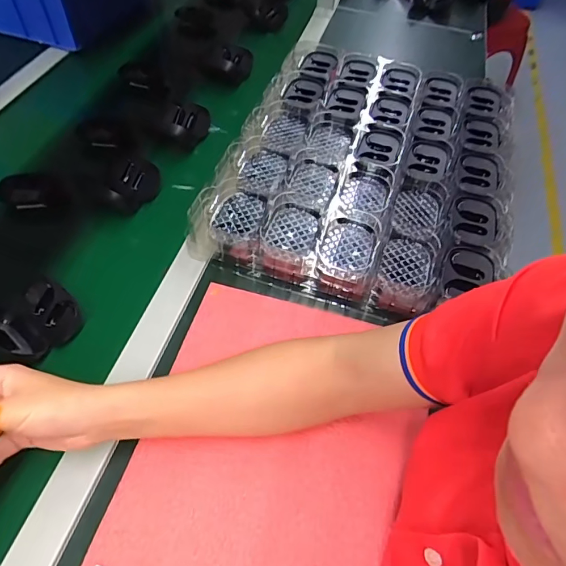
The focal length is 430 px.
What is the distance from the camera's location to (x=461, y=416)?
309mm

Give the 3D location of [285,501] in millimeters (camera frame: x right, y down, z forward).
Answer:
(2, 200, 395)

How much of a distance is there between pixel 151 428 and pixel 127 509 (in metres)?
0.072

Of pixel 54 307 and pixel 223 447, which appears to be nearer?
pixel 223 447

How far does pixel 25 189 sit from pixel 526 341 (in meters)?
0.623

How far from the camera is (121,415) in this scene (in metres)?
0.371

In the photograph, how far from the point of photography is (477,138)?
0.685 metres

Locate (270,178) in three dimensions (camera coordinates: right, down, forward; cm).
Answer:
(-1.7, -14.7, 60.9)

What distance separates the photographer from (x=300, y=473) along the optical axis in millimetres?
410

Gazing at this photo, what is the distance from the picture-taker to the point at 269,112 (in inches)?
26.97

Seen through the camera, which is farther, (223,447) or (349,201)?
(349,201)

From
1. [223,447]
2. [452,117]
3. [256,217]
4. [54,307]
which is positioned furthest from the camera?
[452,117]

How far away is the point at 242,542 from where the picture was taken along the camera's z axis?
14.65 inches

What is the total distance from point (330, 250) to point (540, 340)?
300 millimetres

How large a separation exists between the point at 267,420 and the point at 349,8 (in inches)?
43.47

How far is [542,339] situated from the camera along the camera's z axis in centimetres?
26.3

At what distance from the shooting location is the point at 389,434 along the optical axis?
16.92 inches

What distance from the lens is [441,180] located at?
2.012 ft

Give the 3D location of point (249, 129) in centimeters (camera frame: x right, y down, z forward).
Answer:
(-5.1, -23.0, 64.7)

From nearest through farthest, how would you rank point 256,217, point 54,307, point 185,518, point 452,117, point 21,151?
point 185,518 → point 54,307 → point 256,217 → point 452,117 → point 21,151

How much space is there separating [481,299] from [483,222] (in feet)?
0.950

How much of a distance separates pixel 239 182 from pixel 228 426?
1.108 feet

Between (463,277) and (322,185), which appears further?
(322,185)
